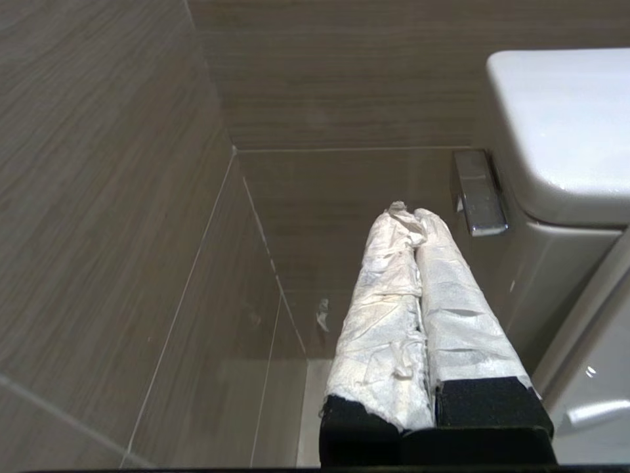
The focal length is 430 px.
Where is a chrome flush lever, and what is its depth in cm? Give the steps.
Location: (479, 193)
Endpoints: (458, 197), (496, 188)
Size in pixels = sqrt((496 - 458)**2 + (197 - 188)**2) = 39 px
Physical size ~ 2.9 cm
Depth = focal length * physical size / size in pixels = 430 * 2.9 / 39 = 32.0 cm
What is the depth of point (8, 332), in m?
0.214
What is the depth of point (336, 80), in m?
0.490
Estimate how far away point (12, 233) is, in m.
0.217
